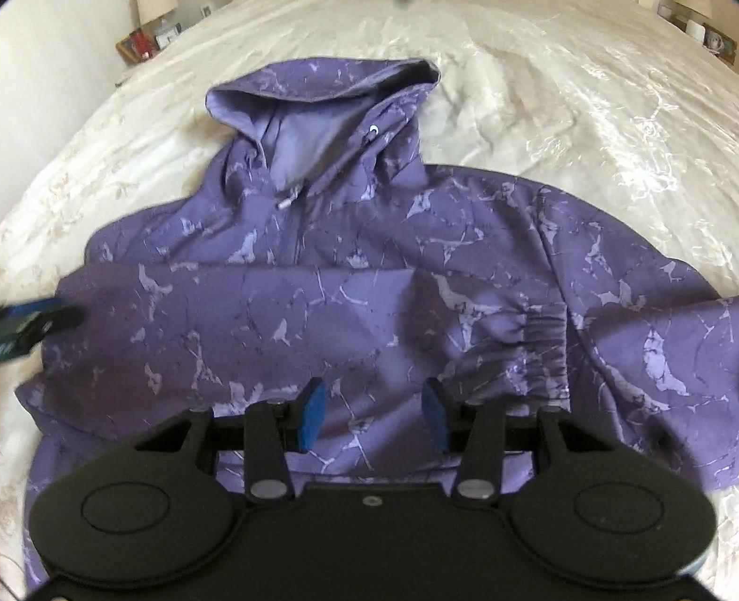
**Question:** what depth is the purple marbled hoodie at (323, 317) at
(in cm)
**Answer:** 22.6 cm.

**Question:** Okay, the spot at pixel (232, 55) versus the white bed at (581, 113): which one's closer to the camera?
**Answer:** The white bed at (581, 113).

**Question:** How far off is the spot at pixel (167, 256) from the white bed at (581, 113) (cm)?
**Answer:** 45.7 cm.

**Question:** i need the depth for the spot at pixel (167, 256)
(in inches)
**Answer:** 10.8 in.

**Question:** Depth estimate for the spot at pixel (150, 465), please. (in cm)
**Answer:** 5.6 cm.

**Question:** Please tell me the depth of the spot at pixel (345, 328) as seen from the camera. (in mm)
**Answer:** 221 mm.

